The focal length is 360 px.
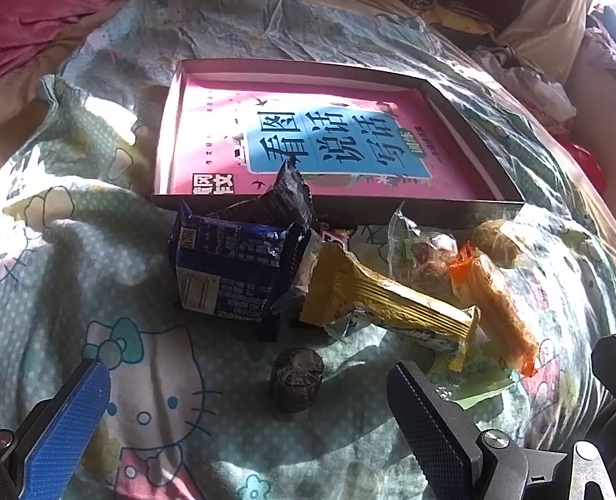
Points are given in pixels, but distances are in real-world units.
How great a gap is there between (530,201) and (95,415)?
17.74 inches

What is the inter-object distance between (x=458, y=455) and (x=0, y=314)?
244 millimetres

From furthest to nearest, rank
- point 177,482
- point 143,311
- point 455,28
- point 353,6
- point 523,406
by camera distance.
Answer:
point 455,28
point 353,6
point 523,406
point 143,311
point 177,482

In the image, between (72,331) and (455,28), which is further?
(455,28)

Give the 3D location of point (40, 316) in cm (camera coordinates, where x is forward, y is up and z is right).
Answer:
(17.3, -4.0, -16.1)

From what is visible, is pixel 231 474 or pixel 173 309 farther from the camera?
pixel 173 309

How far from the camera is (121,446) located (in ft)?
0.491

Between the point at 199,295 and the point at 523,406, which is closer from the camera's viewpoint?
the point at 199,295

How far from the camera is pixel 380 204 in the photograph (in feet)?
0.799

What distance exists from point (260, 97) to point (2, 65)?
0.446 metres

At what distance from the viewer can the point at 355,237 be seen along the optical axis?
25.4cm

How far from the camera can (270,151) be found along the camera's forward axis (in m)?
0.299

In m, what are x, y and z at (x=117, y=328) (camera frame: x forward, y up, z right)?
(0.174, -0.043, -0.103)

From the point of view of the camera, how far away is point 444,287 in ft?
0.719

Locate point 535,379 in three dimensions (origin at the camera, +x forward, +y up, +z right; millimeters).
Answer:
(222, -93, 177)

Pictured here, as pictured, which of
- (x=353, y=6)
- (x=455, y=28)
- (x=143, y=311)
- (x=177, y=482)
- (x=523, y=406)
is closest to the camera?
(x=177, y=482)

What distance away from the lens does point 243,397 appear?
179 millimetres

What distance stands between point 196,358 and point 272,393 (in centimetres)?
4.6

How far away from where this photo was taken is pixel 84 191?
0.692 feet

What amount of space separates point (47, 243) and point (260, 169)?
17.2 cm

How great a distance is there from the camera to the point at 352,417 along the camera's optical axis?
0.607ft

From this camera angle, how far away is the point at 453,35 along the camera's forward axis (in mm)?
1422

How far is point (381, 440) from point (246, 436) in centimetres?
7.7
